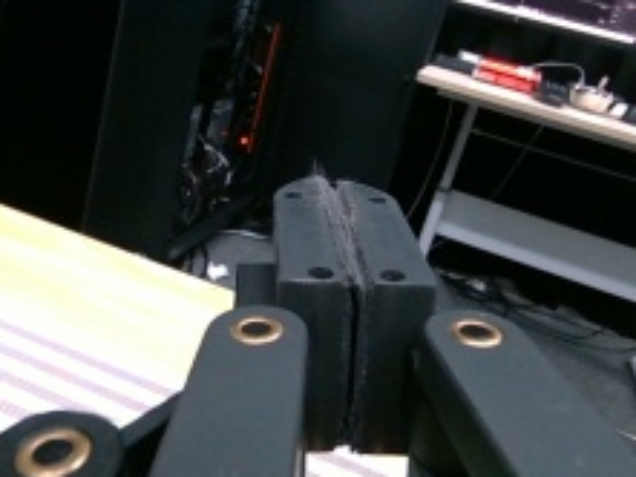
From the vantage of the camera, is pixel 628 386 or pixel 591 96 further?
pixel 628 386

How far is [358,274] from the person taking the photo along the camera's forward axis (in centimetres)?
8.8

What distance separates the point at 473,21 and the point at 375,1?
1.092 ft

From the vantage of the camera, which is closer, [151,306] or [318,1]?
[151,306]

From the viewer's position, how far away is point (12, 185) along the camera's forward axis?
1.53 m

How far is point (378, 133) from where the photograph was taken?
1.68 m

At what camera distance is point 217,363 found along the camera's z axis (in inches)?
2.64

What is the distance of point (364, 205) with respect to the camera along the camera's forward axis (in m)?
0.11

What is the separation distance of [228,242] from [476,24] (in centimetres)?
100.5

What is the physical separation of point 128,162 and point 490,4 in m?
1.04

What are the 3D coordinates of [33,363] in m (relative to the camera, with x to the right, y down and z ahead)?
(-0.200, 0.088, 0.429)

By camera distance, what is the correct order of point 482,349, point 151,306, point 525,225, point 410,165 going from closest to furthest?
point 482,349 → point 151,306 → point 525,225 → point 410,165

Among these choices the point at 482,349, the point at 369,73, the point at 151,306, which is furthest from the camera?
the point at 369,73

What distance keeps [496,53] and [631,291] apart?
2.556 feet

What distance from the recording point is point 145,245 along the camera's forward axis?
1694mm

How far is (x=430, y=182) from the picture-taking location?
2027 millimetres

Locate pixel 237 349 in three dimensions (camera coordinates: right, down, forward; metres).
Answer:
(-0.009, 0.012, 0.069)

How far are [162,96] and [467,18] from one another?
91.7cm

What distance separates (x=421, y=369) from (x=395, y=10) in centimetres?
165.4

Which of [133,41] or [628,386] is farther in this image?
[628,386]

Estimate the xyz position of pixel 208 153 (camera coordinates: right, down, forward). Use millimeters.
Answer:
(-338, -262, 1897)

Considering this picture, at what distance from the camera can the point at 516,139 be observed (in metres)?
1.91

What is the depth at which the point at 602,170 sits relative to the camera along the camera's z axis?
1.84m
